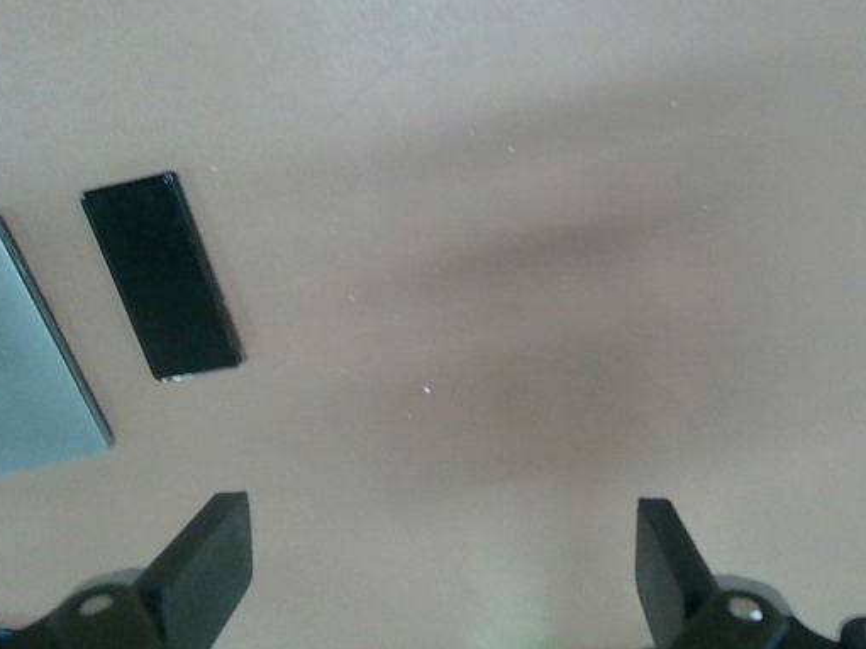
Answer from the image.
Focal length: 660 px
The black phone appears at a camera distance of 48 cm.
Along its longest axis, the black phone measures 16 cm.
